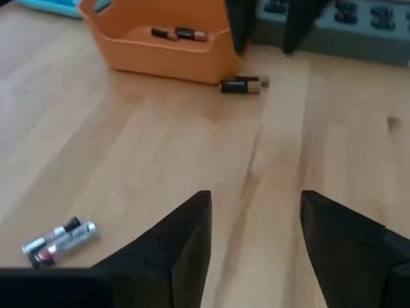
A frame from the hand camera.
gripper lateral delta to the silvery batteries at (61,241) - Left: 13.7 cm
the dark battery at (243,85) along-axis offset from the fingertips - 28.2 cm
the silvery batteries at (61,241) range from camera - 23.3 cm
